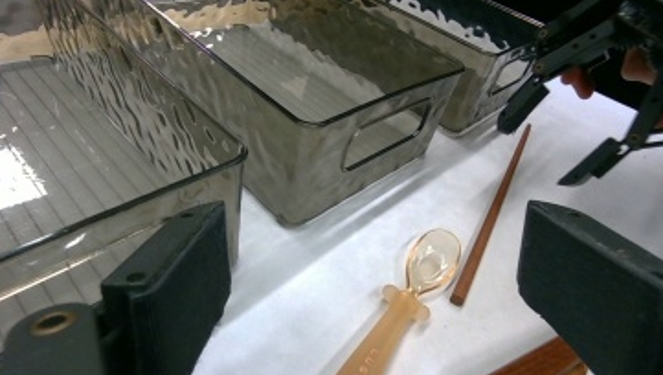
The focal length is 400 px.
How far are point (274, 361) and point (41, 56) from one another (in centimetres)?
30.5

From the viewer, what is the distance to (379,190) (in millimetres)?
282

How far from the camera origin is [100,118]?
0.280m

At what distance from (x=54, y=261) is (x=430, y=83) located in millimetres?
213

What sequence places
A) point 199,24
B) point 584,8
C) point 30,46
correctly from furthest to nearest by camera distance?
point 199,24
point 30,46
point 584,8

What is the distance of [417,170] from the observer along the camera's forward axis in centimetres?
30.9

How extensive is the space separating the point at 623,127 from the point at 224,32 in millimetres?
448

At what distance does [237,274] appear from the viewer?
0.692ft

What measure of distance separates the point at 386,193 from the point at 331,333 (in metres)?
0.115

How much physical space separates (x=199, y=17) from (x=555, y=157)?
0.369m

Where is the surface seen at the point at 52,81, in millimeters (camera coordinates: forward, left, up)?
(301, 206, 78)

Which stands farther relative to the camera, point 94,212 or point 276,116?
point 94,212

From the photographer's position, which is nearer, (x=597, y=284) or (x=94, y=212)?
(x=597, y=284)

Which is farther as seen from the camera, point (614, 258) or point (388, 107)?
point (388, 107)

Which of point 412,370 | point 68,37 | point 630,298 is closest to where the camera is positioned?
point 630,298

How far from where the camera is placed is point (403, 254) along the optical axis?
24.2 centimetres

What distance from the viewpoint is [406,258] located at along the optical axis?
241 mm

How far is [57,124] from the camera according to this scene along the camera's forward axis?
0.268m

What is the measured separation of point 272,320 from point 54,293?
93mm

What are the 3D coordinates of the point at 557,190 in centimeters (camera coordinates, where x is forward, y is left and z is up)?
(32.4, -18.8, -0.2)

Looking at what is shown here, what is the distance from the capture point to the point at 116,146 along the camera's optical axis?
0.262m

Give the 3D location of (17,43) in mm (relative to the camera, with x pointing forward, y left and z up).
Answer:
(307, 236, 108)

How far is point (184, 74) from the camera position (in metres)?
0.255
